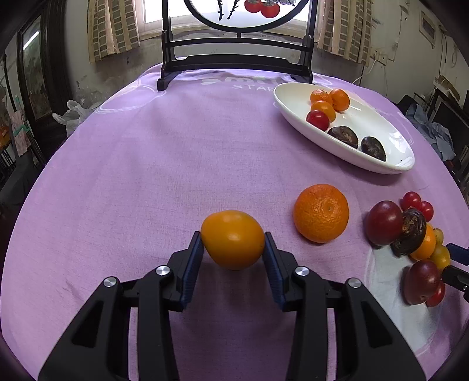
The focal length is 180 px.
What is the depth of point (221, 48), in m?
0.761
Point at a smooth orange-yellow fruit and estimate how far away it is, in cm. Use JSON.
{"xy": [232, 239], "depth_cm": 9.5}
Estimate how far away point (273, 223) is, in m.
0.135
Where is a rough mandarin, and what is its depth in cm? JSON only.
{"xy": [322, 213], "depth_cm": 11.0}
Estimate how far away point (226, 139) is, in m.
0.200
